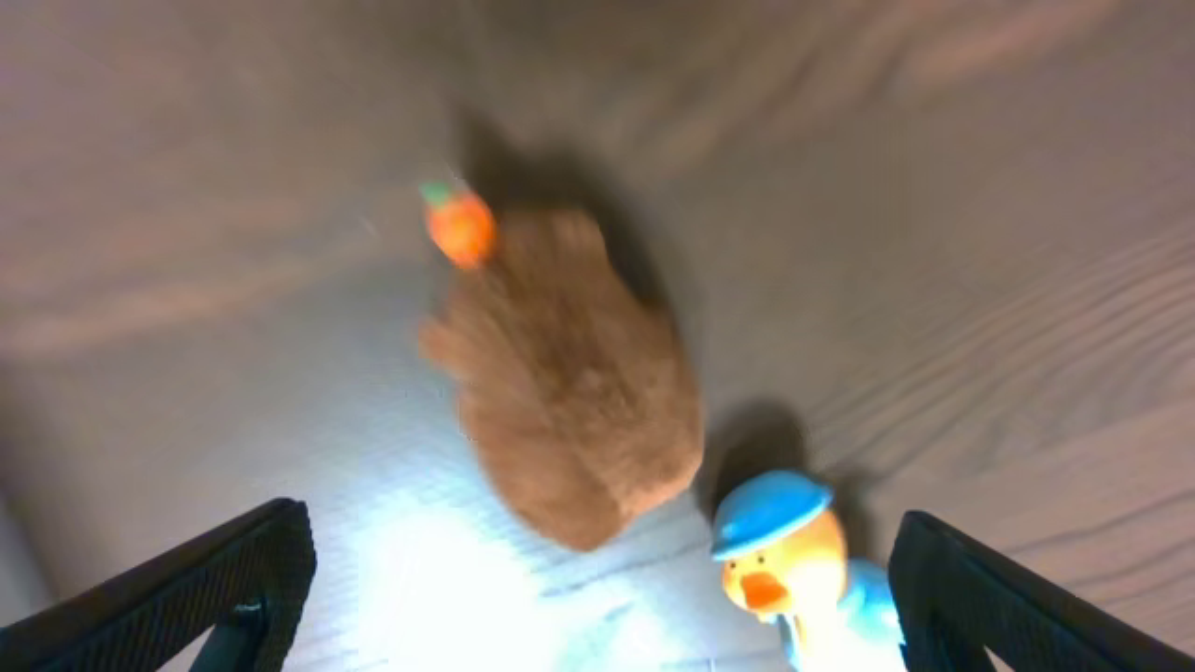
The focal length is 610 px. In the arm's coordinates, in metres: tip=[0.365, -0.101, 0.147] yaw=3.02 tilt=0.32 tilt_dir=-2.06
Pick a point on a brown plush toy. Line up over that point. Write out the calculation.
Brown plush toy: at (562, 355)
Where the gripper would land: (560, 421)
Offset right in the picture ≈ 0.002 m
Offset up in the picture ≈ 0.017 m
Picture right, in the arm's axes = (cos(yaw), sin(yaw)) = (cos(3.02), sin(3.02)) = (-0.993, 0.121)
Picture up, in the arm's axes = (-sin(yaw), cos(yaw)) = (-0.121, -0.993)
Move = offset right · picture right + offset up · picture up = 0.002 · (-0.993, 0.121) + 0.017 · (-0.121, -0.993) = (-0.004, -0.017) m
Goal = tip + move = (0.365, -0.101) + (-0.004, -0.017) = (0.361, -0.118) m
Distance to move = √((-0.004)² + (-0.017)²) = 0.017 m
Lined up before the move (within 0.02 m)? 0.017 < 0.02, so yes
